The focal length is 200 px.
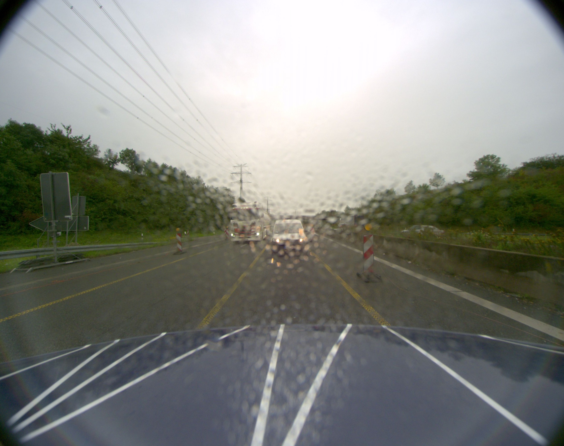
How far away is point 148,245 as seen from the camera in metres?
15.4

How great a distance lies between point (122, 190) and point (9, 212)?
9879 millimetres

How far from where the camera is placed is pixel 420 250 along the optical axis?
7.03 metres

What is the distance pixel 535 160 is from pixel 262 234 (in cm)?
8262

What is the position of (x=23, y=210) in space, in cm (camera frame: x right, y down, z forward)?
(-2652, -149, 2020)

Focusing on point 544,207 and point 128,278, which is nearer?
point 128,278

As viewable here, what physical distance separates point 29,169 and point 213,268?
33.3m

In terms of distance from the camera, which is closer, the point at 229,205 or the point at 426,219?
the point at 426,219

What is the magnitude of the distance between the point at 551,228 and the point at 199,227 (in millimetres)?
61226

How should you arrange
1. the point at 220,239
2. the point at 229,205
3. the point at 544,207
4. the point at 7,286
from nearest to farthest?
the point at 7,286
the point at 220,239
the point at 544,207
the point at 229,205

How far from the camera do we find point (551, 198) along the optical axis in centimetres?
3416

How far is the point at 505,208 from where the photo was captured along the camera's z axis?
3767 cm

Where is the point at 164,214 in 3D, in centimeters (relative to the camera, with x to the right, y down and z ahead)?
(-1962, -174, 3285)

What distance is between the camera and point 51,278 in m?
6.84

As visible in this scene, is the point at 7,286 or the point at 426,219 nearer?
the point at 7,286

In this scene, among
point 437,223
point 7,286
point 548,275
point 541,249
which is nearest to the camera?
point 548,275

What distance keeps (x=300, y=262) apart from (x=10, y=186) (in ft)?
96.2

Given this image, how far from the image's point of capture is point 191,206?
38893 mm

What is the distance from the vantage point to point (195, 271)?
732 centimetres

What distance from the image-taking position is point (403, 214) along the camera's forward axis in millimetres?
57187

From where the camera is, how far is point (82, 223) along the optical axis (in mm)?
13074

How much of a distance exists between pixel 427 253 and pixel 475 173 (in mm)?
68850

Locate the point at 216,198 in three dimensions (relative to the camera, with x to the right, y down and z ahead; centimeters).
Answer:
(-1868, -750, 5560)
